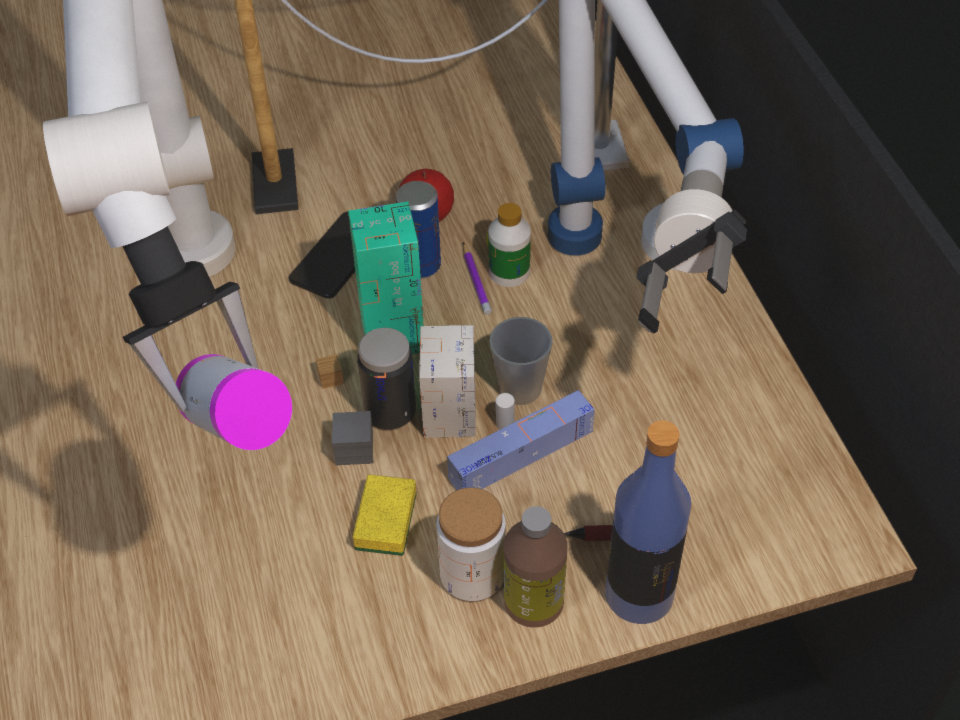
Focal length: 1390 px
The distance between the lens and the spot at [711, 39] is 7 ft.
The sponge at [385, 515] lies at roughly 5 ft from the camera.
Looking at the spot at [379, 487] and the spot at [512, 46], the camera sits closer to the spot at [379, 487].
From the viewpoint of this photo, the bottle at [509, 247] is 6 ft away.
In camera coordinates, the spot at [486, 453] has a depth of 5 ft.
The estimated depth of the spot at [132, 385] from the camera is 6 ft.
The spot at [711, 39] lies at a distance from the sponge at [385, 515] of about 3 ft.
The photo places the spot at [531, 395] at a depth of 6 ft.
